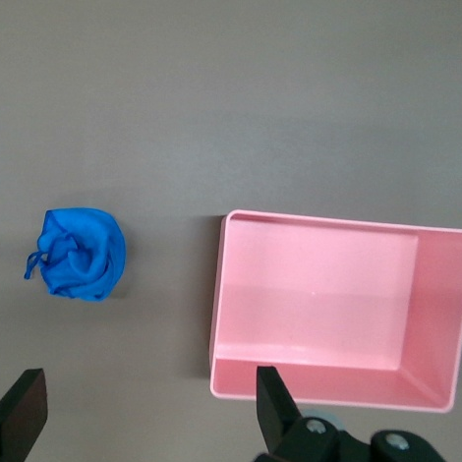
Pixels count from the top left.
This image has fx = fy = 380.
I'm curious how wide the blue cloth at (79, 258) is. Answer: about 129mm
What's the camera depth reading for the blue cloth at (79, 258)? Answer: about 528mm
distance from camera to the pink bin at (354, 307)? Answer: about 583mm
